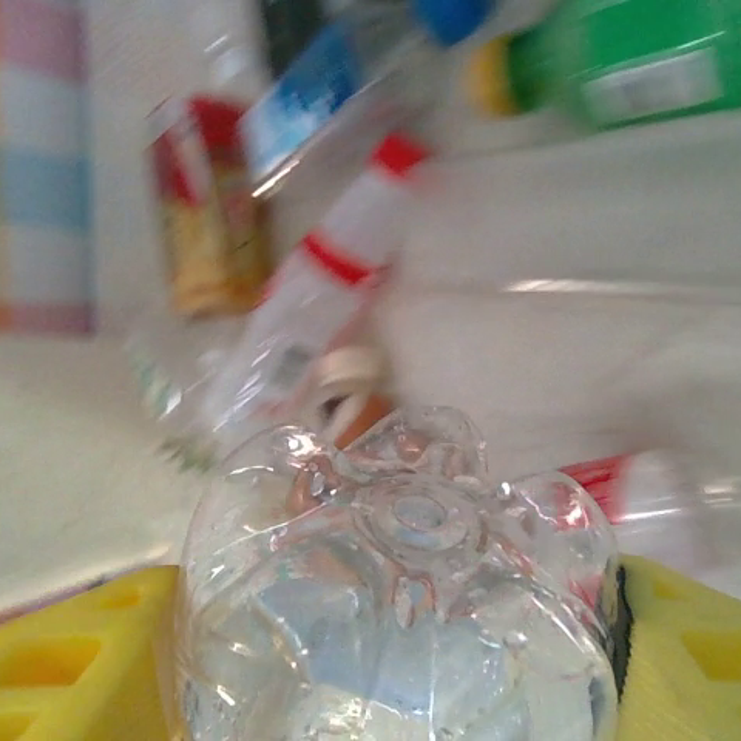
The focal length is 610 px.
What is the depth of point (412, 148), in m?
0.297
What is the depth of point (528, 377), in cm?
28.1
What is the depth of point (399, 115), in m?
0.301
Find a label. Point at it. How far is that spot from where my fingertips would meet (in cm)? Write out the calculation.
Where the fingertips would meet: pixel (386, 601), depth ≈ 9.3 cm
Label: pixel (684, 81), depth ≈ 17.6 cm
Forward = object depth − fingertip depth = 17.6 − 9.3 = 8.3 cm
Right of the fingertips ≈ 8.9 cm
Down from the fingertips ≈ -12.1 cm
Total distance = √(forward² + right² + down²) = √(8.3² + 8.9² + (-12.1)²) = 17.2 cm
